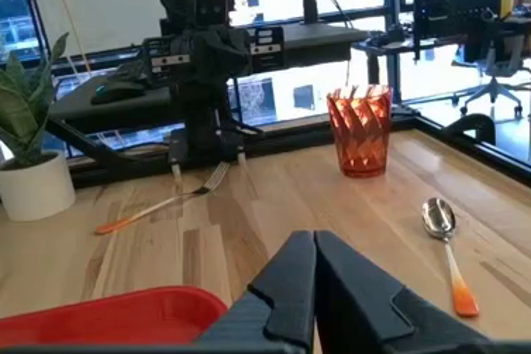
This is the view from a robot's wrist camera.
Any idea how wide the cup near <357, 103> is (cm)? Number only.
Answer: 7.4
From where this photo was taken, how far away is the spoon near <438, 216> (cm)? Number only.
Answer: 48.0
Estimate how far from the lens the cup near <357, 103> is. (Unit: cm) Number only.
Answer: 61.1
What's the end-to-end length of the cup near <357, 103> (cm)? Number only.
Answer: 13.1
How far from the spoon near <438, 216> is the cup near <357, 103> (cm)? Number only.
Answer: 20.0
